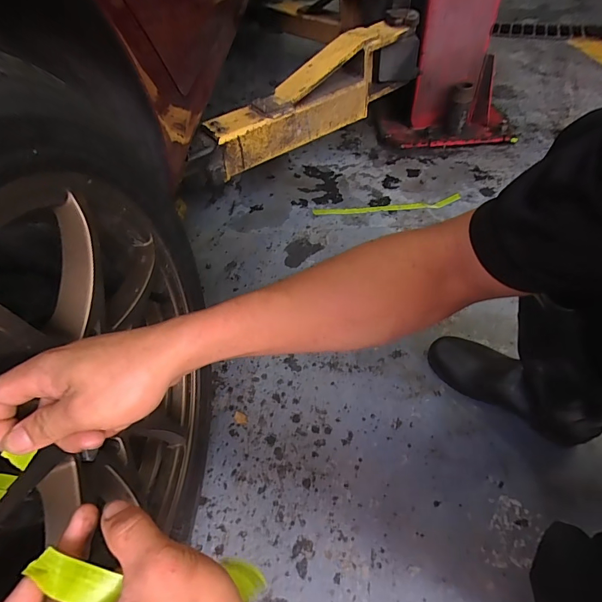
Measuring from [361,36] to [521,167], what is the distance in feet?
1.79

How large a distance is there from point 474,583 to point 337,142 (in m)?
1.08

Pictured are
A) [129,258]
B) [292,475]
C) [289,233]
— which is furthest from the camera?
[289,233]

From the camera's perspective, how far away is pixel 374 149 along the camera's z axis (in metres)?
1.13

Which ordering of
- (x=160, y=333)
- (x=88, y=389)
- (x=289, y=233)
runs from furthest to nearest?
(x=289, y=233) > (x=160, y=333) > (x=88, y=389)

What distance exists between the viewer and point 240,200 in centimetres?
103.0

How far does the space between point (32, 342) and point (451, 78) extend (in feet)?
3.86

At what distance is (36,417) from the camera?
24.9cm

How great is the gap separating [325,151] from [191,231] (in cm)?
48.1

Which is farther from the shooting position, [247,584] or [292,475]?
[292,475]

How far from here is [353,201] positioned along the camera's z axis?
3.285 feet

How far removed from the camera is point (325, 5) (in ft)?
4.22

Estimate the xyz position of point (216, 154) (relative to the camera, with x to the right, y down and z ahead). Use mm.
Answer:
(-184, -318, 822)

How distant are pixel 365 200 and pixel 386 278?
0.76 metres

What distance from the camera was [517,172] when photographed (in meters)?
1.03

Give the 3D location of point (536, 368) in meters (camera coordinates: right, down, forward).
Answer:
(0.325, 0.093, 0.526)

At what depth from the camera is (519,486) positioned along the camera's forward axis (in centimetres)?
56.5

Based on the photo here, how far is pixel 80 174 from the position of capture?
33.3 cm

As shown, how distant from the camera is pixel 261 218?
0.98 meters

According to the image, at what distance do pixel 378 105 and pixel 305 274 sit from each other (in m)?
0.96

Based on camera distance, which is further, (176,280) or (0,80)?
(176,280)

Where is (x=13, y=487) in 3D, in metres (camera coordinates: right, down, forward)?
(-0.183, 0.119, 0.243)
